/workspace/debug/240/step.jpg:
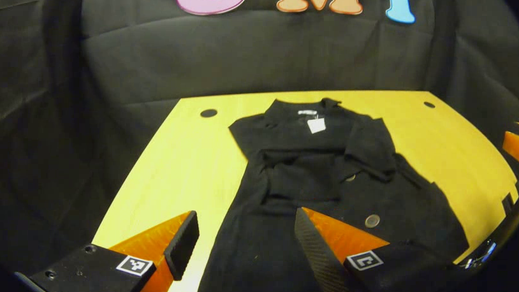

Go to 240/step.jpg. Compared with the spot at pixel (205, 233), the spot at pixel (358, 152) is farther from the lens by 0.060 m.
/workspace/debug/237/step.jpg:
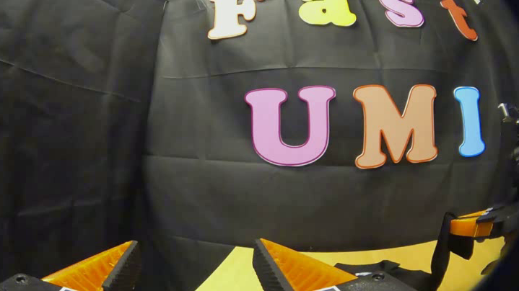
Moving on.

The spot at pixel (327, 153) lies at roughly 0.732 m from the camera.
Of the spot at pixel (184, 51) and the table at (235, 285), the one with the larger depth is the spot at pixel (184, 51).
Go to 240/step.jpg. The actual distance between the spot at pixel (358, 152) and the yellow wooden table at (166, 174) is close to 0.358 m.
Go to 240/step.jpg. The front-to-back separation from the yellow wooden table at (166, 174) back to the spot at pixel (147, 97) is 0.322 m.
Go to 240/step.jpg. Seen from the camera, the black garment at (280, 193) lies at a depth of 0.297 m.
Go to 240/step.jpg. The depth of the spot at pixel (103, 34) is 0.494 m.
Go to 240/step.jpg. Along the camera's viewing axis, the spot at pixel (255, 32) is 0.583 m out.
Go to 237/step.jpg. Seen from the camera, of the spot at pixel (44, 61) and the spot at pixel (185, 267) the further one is the spot at pixel (185, 267).
